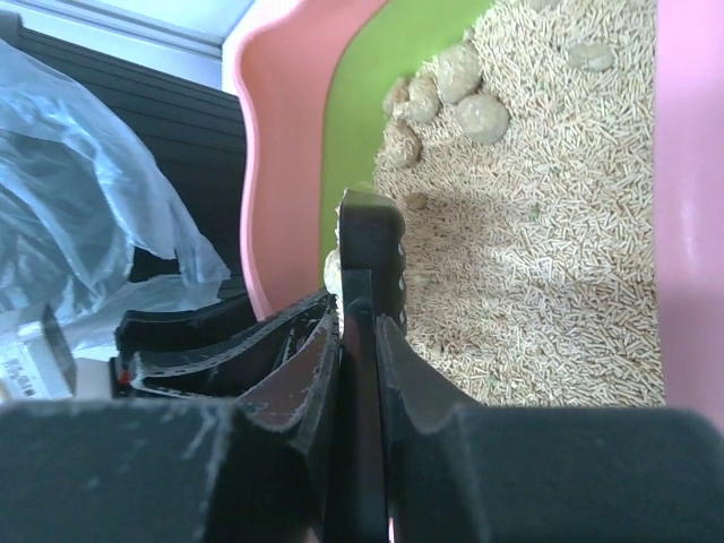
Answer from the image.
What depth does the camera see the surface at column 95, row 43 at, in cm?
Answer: 70.2 centimeters
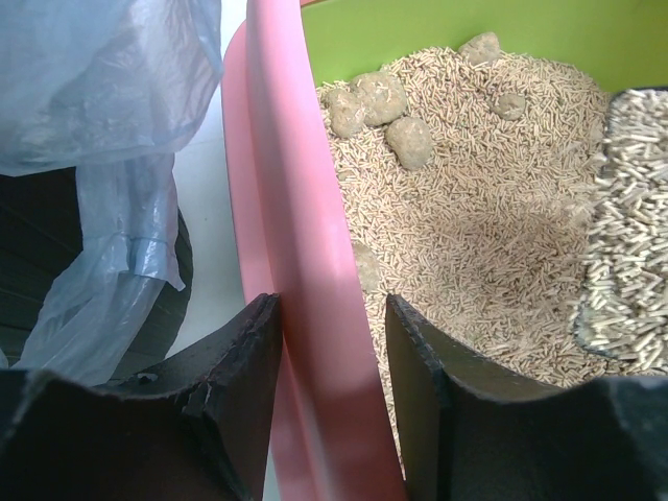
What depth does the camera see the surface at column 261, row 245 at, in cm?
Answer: 14.7 centimeters
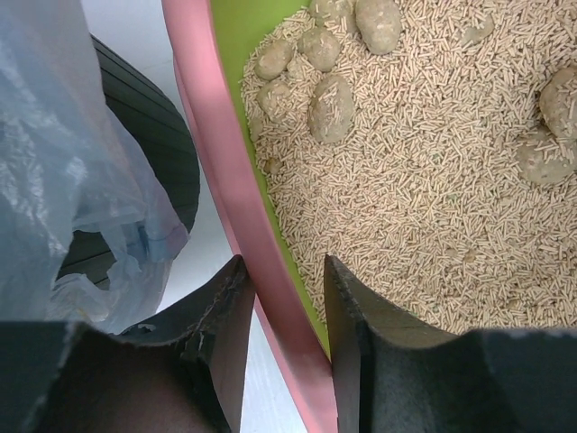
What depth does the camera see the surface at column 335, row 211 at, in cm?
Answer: 22.0 centimeters
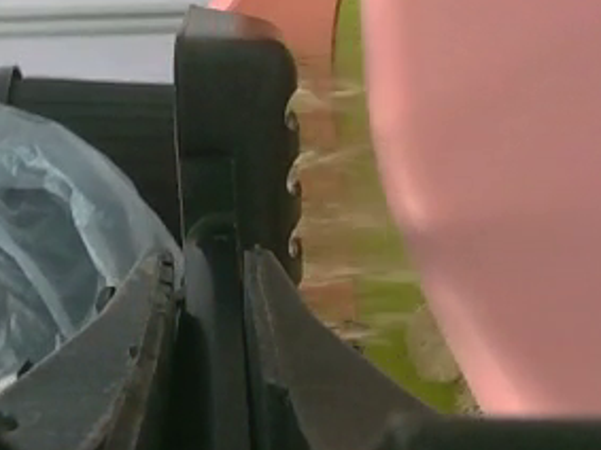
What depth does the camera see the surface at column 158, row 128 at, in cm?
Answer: 47.7 centimeters
